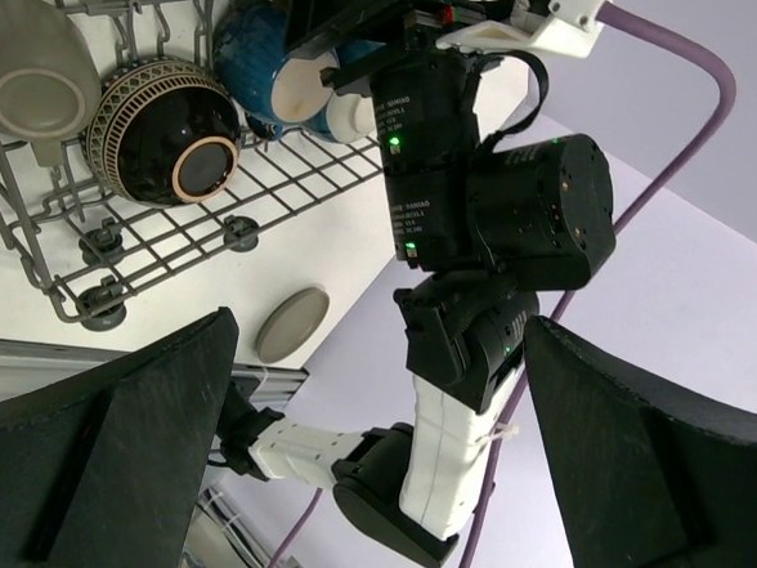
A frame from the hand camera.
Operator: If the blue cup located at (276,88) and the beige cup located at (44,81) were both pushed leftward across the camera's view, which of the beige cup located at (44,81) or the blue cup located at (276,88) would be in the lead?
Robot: The beige cup.
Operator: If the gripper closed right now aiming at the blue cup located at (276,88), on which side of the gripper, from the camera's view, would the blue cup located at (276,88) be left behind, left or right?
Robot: Left.
